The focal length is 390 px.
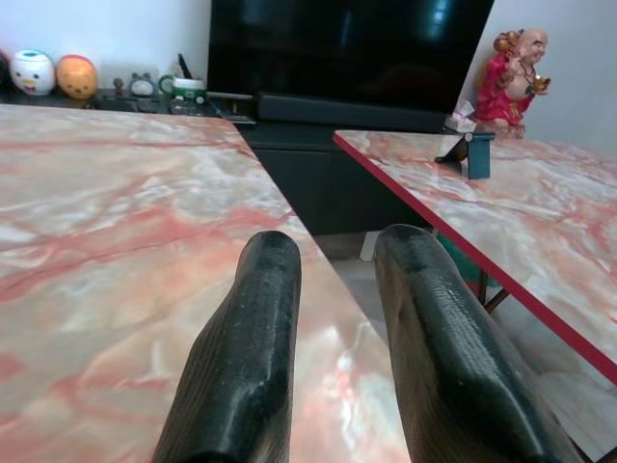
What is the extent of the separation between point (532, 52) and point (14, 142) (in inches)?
66.89

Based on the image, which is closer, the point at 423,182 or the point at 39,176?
the point at 39,176

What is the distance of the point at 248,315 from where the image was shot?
65 millimetres

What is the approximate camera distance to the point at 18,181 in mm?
415

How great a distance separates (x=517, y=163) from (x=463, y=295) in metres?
0.87

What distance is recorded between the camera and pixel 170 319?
0.963 ft

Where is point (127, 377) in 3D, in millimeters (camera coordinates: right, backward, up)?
(-119, -247, -93)

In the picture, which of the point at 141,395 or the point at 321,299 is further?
the point at 321,299

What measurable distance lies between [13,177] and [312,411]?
407mm

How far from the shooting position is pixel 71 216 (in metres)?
0.38

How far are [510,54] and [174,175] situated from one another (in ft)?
5.02

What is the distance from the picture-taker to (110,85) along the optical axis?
1159 mm

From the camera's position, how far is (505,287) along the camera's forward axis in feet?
1.44

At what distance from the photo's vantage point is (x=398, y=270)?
8.5 centimetres

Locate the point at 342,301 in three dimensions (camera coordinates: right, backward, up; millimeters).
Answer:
(26, -349, -63)

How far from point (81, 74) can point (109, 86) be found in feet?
0.40

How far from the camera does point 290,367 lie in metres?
0.06

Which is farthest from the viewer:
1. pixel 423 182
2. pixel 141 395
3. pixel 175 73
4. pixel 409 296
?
pixel 175 73

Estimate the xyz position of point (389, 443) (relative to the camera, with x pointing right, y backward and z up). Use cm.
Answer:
(4.7, -24.3, -13.2)

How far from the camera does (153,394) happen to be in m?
0.24

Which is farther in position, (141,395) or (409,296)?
(141,395)

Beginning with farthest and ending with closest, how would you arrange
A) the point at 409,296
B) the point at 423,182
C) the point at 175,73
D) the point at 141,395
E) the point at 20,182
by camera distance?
the point at 175,73
the point at 423,182
the point at 20,182
the point at 141,395
the point at 409,296

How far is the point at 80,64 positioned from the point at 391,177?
3.060 ft
